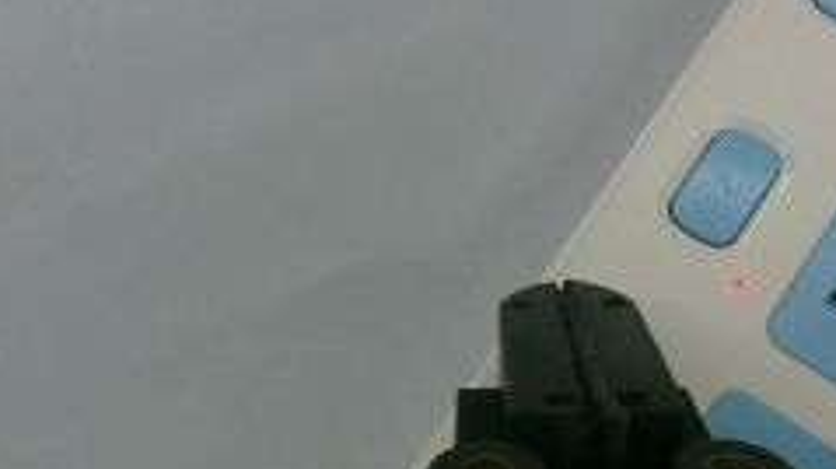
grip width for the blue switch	12mm.
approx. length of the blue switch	18mm.
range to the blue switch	115mm.
